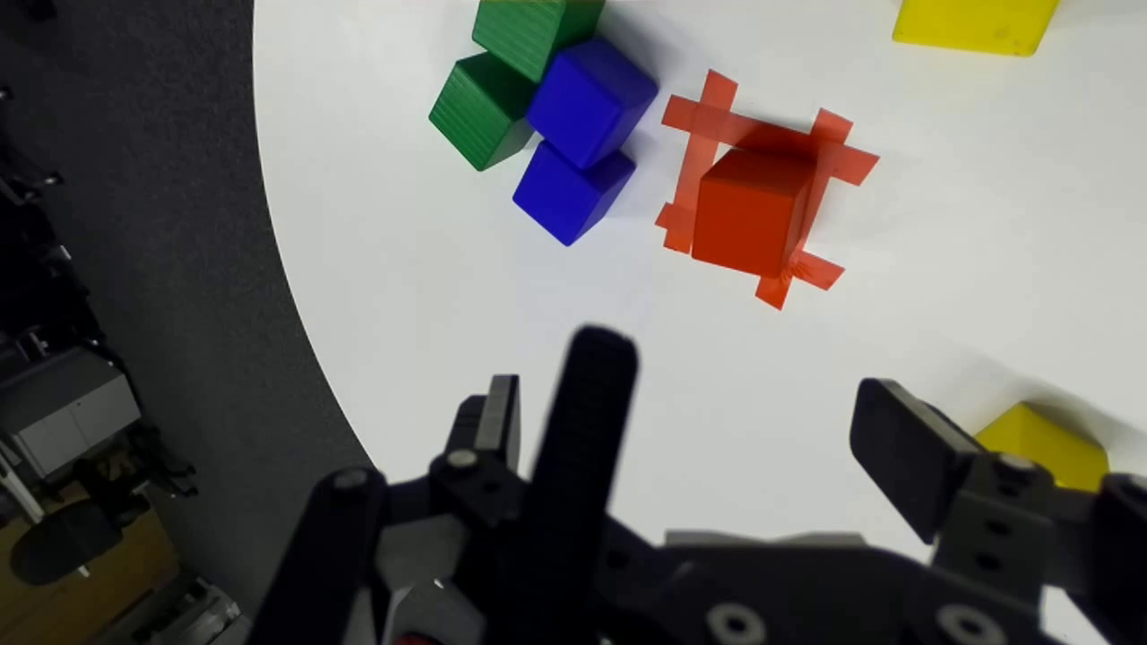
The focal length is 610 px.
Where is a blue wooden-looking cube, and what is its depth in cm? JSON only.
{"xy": [595, 95], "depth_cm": 32.8}
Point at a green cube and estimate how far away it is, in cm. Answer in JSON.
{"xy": [523, 28], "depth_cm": 33.0}
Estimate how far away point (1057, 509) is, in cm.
10.6
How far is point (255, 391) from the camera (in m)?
2.791
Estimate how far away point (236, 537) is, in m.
4.262
